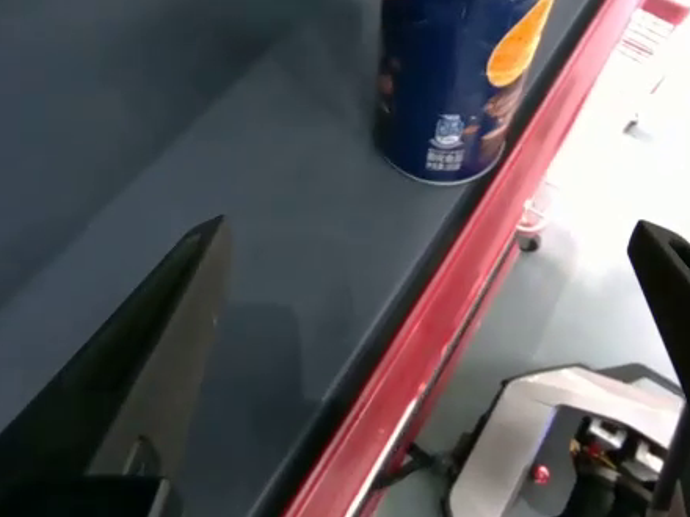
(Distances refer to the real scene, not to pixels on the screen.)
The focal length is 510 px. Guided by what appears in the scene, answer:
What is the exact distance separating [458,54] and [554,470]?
2.977 ft

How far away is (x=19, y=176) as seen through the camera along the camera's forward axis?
260 mm

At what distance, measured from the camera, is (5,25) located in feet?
1.00

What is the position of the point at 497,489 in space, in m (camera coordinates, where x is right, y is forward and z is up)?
(0.265, 0.866, -0.402)

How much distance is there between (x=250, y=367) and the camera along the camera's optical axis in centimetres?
21.2

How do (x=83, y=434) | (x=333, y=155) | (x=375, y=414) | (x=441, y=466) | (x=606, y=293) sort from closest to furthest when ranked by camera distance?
(x=83, y=434), (x=375, y=414), (x=333, y=155), (x=441, y=466), (x=606, y=293)

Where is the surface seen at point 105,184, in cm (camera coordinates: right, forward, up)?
(-11.3, 25.5, 3.5)

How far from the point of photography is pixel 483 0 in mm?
167

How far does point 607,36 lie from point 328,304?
0.26 m

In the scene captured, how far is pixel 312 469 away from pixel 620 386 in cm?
92.4

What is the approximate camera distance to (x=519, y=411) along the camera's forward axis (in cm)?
92.2

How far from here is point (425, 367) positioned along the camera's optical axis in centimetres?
23.2

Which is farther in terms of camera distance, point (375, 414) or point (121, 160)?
point (121, 160)

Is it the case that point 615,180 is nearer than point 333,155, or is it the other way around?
point 333,155

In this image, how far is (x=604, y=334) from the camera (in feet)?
3.85

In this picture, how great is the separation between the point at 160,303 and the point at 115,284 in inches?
5.96

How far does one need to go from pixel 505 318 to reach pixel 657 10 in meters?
0.72

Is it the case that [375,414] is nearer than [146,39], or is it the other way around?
[375,414]

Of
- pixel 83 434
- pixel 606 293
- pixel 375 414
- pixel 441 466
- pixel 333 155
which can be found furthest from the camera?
pixel 606 293

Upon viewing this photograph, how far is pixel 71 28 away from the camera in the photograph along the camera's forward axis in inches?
11.91

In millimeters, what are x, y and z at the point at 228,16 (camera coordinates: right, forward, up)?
(-67, 303, 139)

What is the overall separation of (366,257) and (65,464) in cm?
17.0

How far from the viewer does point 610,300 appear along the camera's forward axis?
3.976 feet
